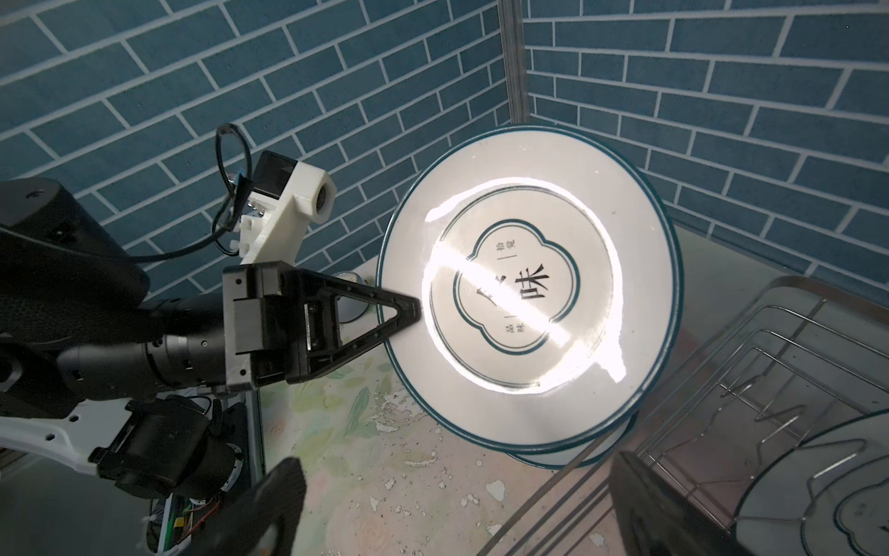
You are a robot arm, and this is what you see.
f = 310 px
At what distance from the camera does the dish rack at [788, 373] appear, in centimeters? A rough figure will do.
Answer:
Looks like 34 cm.
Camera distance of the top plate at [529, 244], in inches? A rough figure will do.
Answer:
That's 7 in.
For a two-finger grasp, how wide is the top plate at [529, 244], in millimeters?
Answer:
Roughly 140 mm.
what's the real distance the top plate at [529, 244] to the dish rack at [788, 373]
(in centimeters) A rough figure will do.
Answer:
Roughly 38 cm.
